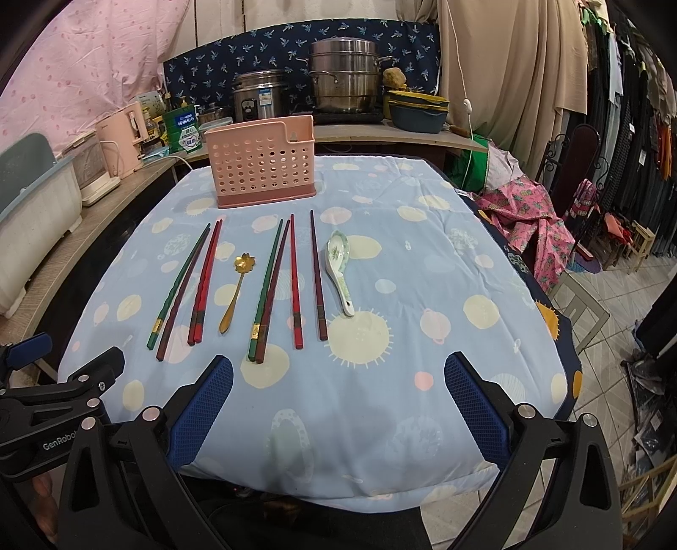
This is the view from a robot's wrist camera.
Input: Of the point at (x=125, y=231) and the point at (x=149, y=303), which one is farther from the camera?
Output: the point at (x=125, y=231)
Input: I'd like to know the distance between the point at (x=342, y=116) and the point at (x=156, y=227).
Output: 78.1 cm
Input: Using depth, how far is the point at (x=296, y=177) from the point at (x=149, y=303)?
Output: 31.2 cm
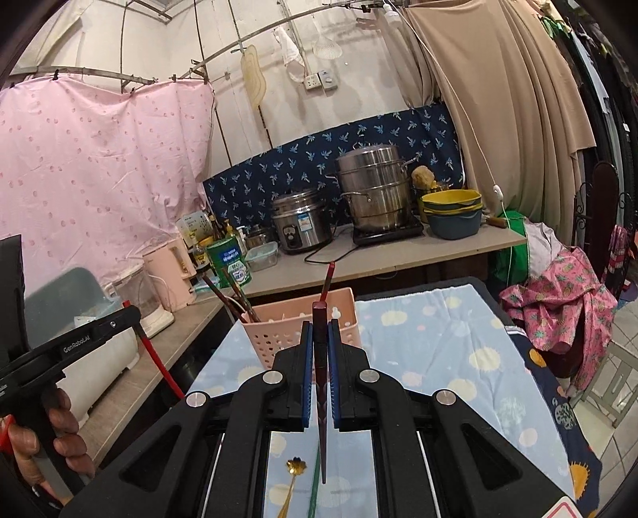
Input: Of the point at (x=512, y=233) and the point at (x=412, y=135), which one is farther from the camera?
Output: the point at (x=412, y=135)
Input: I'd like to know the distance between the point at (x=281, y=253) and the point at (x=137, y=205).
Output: 73.9 cm
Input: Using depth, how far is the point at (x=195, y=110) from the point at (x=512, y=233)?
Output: 168.5 cm
